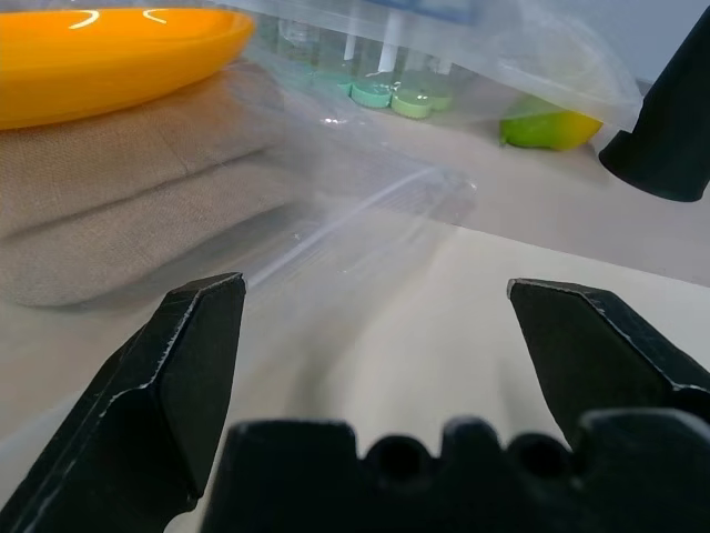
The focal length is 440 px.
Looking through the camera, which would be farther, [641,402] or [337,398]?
[337,398]

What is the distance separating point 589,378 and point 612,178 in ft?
1.165

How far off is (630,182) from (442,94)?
160 mm

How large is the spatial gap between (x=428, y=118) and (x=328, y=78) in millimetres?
88

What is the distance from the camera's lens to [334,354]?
167 mm

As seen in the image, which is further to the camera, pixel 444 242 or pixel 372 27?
pixel 372 27

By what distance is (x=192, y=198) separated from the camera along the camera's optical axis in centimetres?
16.8

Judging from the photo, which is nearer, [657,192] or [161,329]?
[161,329]

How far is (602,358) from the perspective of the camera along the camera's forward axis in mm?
70

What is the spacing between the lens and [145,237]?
15.4 cm

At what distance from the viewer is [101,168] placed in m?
0.143

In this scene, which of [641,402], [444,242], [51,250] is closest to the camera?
[641,402]

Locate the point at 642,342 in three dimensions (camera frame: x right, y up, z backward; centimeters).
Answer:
(4.3, -1.2, -6.5)

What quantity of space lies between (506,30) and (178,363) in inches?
12.88

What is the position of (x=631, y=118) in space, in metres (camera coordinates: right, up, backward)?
(0.182, 0.094, -0.287)

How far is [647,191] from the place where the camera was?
0.338 meters

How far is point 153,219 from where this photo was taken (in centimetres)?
15.7

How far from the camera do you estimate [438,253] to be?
0.751 ft

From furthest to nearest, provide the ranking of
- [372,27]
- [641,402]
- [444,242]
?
[372,27], [444,242], [641,402]

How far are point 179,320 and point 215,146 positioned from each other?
121mm

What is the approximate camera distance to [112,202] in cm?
14.9

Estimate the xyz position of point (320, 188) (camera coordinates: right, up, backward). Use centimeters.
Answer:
(-1.8, 4.2, -25.3)

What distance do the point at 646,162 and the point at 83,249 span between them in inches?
14.33
